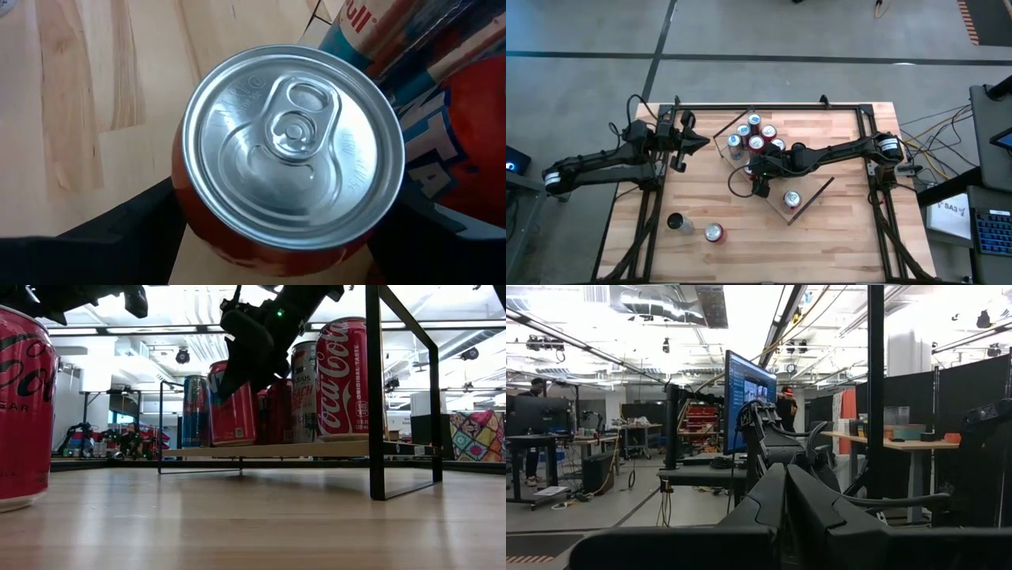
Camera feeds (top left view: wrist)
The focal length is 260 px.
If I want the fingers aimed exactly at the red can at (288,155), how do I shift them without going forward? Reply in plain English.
Aligning the claw with the red can at (288,155) in the gripper frame takes 0 centimeters to the right and 3 centimeters up.
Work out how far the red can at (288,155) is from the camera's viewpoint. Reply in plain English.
Measured from the camera, the red can at (288,155) is 7 centimeters away.
